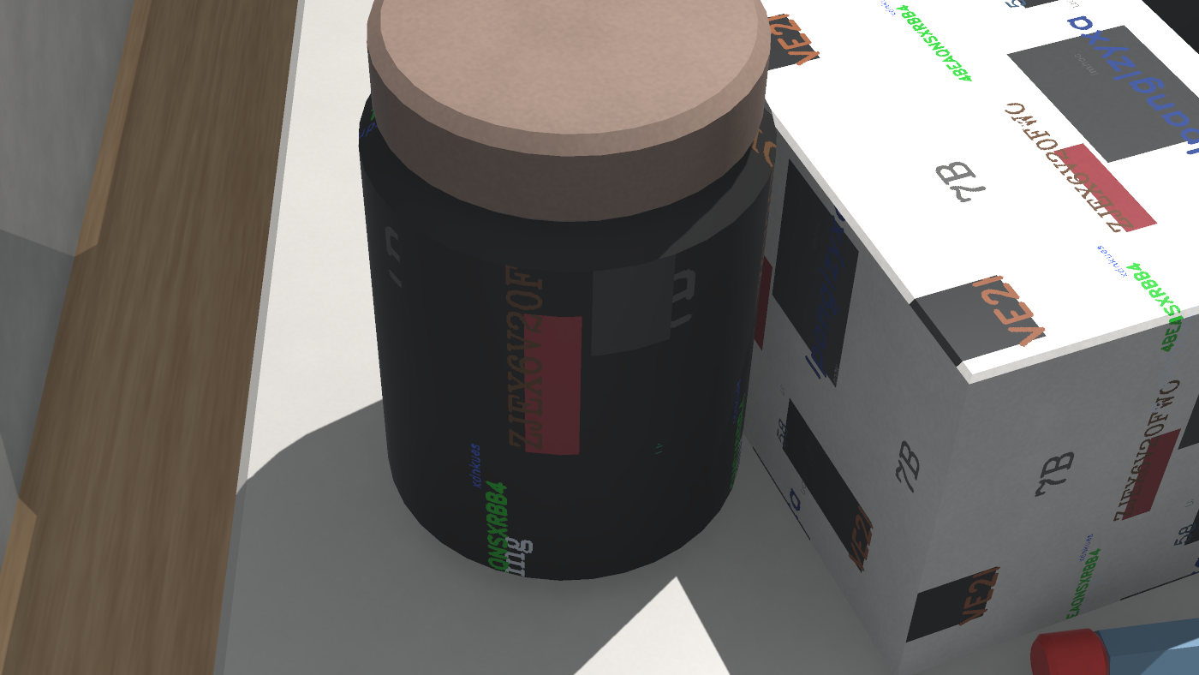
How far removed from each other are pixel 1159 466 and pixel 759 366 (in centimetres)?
6.8

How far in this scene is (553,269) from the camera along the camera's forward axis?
9.49 inches

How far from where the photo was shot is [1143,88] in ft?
0.915

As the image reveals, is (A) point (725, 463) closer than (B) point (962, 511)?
No

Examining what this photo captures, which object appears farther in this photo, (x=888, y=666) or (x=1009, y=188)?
(x=888, y=666)

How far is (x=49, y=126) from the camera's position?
1.379 metres

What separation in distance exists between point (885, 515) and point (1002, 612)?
28 mm

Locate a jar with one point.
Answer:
[566,268]

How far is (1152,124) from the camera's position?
27.3 centimetres

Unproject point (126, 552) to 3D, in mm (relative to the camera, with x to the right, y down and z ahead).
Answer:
(-327, 148, 1245)

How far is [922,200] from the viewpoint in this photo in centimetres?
25.9

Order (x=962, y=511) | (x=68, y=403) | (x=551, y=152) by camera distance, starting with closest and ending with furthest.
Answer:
1. (x=551, y=152)
2. (x=962, y=511)
3. (x=68, y=403)

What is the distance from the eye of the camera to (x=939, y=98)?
0.906ft

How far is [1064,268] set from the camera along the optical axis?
0.820 feet

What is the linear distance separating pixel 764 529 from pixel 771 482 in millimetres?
11

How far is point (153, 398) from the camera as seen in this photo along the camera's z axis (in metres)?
1.345

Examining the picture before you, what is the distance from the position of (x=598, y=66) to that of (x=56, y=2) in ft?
4.143

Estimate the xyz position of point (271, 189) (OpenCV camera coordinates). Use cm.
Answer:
(-27.6, -12.4, 151.4)
